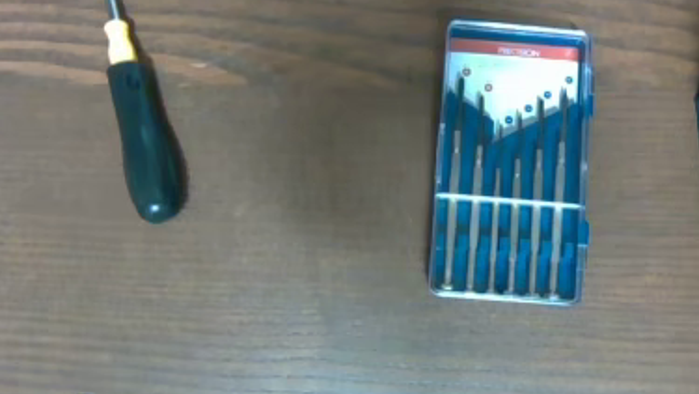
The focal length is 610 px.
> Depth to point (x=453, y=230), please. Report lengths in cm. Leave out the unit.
28.0
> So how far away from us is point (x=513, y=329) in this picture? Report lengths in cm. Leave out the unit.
27.9
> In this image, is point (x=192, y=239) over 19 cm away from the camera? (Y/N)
Y
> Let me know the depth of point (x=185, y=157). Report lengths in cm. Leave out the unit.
30.3
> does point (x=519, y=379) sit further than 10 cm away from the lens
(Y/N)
Y
